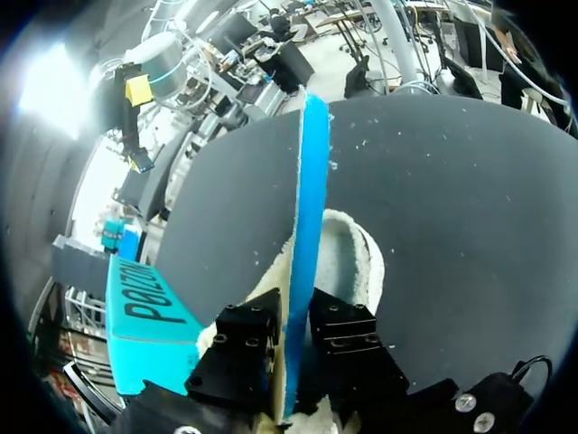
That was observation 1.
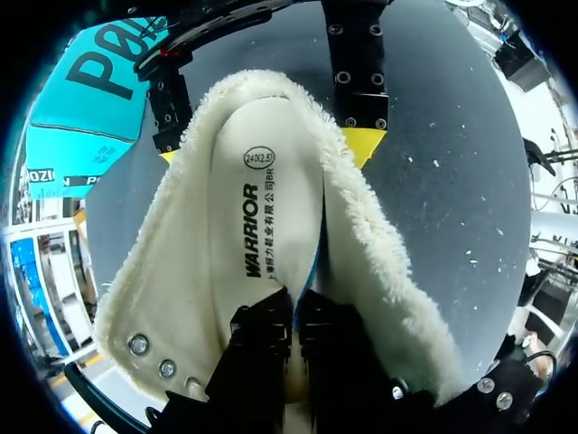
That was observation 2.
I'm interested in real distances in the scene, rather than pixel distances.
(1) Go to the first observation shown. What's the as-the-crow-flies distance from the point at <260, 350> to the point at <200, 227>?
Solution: ~0.331m.
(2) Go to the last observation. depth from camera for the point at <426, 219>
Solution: ~0.097m.
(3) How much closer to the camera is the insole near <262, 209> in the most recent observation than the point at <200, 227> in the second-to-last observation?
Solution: 0.247m.
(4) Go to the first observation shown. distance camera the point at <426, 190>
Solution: ~0.143m.
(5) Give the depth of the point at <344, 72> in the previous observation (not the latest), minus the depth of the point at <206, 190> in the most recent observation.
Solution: 1.392m.
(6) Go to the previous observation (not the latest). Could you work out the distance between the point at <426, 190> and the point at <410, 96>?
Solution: ~0.149m.
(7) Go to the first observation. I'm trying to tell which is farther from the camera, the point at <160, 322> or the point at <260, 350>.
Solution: The point at <160, 322>.
